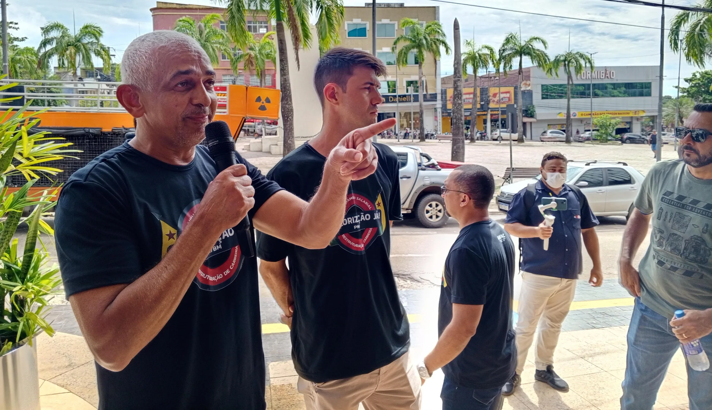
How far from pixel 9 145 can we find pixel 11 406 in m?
1.55

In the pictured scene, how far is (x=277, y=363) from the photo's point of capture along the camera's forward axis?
482 cm

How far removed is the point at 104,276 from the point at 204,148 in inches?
31.1

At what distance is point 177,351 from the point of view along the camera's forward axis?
1644mm

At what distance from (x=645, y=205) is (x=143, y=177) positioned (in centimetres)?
299

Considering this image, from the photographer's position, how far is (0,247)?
3.08m

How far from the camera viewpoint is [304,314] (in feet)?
7.78

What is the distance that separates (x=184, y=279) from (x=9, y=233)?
2347 mm

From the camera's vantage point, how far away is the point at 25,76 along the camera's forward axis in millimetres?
37469

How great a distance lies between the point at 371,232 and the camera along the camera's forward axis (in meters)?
2.40

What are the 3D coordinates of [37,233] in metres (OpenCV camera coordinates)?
(-1.94, 0.18, 3.18)

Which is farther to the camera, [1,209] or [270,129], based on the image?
[270,129]

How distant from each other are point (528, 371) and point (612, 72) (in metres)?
68.6

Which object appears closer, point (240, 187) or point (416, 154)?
point (240, 187)

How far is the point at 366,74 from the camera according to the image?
252 centimetres

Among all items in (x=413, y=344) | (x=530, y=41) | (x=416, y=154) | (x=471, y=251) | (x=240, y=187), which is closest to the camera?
(x=240, y=187)

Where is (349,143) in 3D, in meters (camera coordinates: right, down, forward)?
(-0.02, -0.21, 1.77)

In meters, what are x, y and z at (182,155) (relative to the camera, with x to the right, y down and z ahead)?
(-0.60, -0.17, 1.80)

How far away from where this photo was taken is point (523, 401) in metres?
4.03

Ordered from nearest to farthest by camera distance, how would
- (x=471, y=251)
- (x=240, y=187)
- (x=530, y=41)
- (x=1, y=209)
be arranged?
(x=240, y=187)
(x=471, y=251)
(x=1, y=209)
(x=530, y=41)

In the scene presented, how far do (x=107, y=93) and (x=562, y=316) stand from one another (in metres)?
15.4

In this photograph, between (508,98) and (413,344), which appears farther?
(508,98)

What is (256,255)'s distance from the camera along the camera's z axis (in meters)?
2.03
